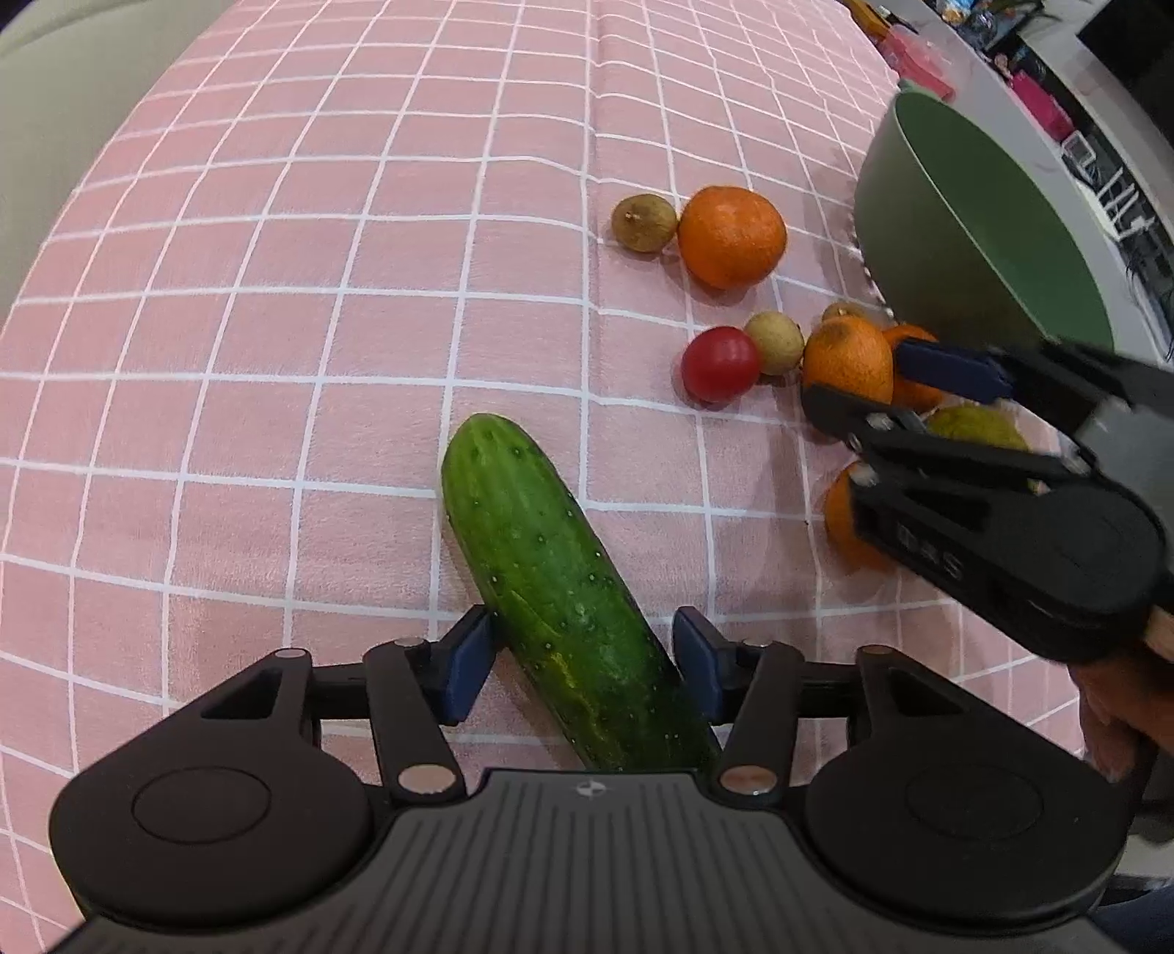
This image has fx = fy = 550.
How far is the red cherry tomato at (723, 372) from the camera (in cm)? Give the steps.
Actual size ~ 2.6 cm
Edges: (702, 333), (736, 396)
Apparent size = sqrt((736 - 702)**2 + (396 - 333)**2) = 72 px
Depth = focal length * actual size / apparent size = 550 * 2.6 / 72 = 19.9 cm
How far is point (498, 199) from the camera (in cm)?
20.7
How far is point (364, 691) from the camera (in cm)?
9.0
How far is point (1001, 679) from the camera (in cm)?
21.3
